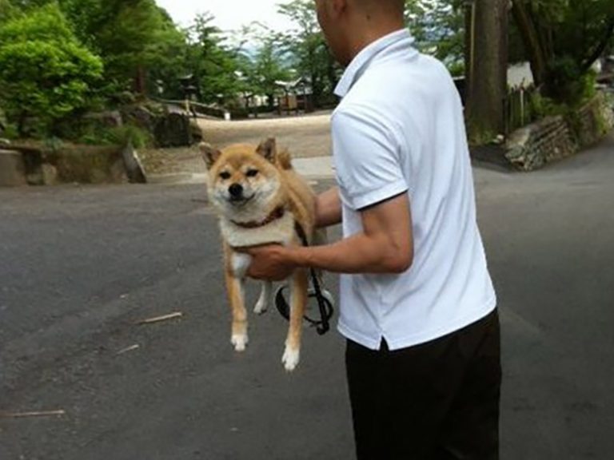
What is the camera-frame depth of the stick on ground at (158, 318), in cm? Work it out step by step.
Opposite edges: (138, 323), (182, 313)
Actual size parallel to the image plane ~ 33.5 cm
Apparent size = sqrt((182 - 138)**2 + (323 - 313)**2) = 45 px
Focal length ~ 890 px
Depth = focal length * actual size / apparent size = 890 * 33.5 / 45 = 662.6 cm
